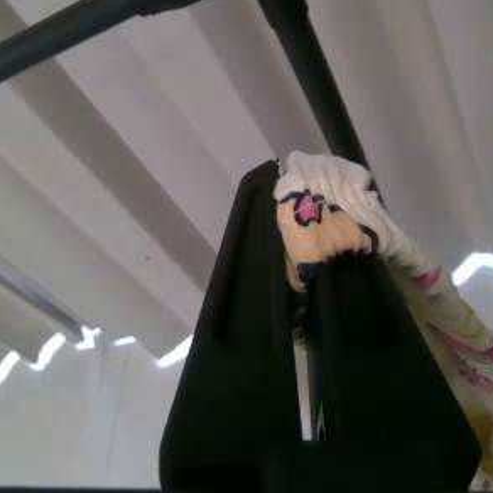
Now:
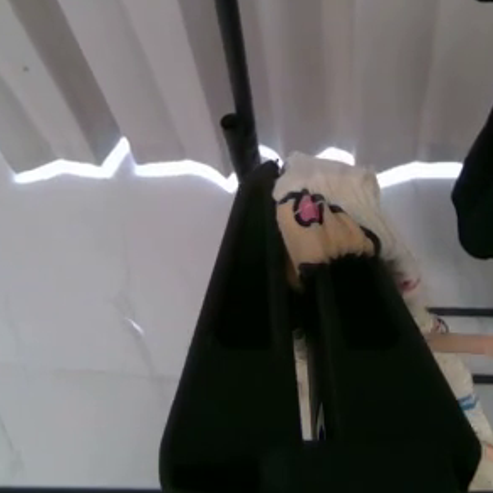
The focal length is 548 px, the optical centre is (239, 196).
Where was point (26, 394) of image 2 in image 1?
out of view
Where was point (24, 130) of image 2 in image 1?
[156, 315]
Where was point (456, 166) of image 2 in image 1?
out of view
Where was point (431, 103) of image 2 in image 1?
out of view
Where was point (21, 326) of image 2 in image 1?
out of view
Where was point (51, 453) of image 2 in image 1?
out of view
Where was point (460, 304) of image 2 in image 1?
out of view
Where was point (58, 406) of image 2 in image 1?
out of view
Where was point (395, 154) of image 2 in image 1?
out of view
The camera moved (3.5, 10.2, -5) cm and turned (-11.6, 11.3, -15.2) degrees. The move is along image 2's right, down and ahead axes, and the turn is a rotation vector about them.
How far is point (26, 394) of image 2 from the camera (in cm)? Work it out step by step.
Match in image 1: out of view, so can't triangulate
Depth: about 120.1 cm
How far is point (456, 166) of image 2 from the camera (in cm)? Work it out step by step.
Match in image 1: out of view, so can't triangulate
Depth: about 134.6 cm
